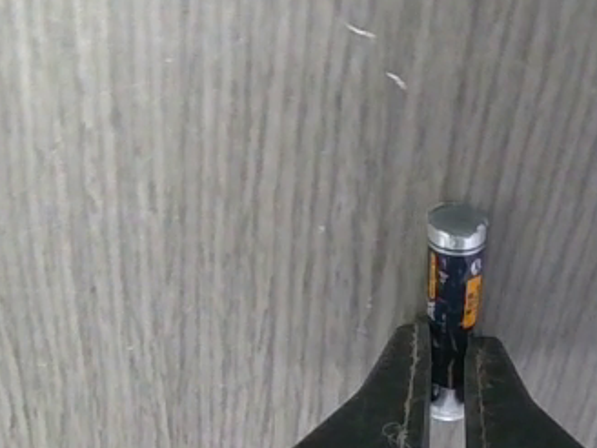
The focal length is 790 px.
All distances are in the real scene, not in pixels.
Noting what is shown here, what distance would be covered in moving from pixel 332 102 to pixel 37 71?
0.044 m

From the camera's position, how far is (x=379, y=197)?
13.4cm

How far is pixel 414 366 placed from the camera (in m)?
0.116

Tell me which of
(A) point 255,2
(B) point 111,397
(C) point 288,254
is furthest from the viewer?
(B) point 111,397

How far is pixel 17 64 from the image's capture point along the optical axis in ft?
0.424

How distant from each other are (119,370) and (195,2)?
7.3 cm

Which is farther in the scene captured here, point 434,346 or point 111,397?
point 111,397

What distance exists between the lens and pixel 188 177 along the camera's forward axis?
0.136m

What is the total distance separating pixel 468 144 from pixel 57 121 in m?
0.065

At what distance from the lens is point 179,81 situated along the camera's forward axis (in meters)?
0.128

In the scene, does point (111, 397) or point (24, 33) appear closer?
point (24, 33)

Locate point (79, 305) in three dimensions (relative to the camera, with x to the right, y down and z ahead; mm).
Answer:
(-38, 15, 151)

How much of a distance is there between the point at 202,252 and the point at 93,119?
2.8 centimetres

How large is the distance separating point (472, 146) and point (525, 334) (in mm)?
41

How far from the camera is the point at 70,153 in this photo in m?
0.136

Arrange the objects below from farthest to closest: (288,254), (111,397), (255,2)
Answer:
(111,397) → (288,254) → (255,2)

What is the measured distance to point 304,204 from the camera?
13.6 centimetres

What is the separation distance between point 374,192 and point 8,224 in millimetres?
61

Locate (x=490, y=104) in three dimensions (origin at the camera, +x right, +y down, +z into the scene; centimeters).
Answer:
(3.1, -1.9, 12.4)

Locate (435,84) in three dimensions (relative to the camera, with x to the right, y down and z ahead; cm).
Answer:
(2.2, -2.2, 12.3)

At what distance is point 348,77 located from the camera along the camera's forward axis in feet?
0.408

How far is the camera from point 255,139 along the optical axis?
0.131 meters
